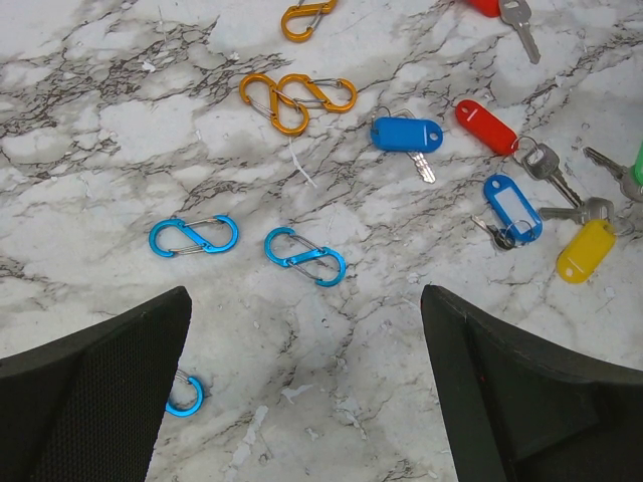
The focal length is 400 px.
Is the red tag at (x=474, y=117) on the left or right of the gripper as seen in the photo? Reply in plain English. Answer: For alignment with the red tag at (x=474, y=117), the direction of travel is right.
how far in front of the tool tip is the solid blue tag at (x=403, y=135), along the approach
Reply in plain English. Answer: The approach-axis offset between the TCP and the solid blue tag at (x=403, y=135) is 0.134 metres.
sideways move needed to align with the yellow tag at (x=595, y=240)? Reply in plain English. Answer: Measured left/right from the fingertips, the yellow tag at (x=595, y=240) sits 0.183 metres to the right.
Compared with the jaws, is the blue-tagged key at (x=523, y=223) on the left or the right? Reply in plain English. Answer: Horizontally, the blue-tagged key at (x=523, y=223) is offset from the gripper to the right.
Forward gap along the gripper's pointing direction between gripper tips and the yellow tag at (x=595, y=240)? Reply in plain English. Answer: The yellow tag at (x=595, y=240) lies ahead of the gripper tips, along the gripper axis, by 0.082 metres.
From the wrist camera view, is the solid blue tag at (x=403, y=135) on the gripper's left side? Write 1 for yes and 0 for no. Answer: 0
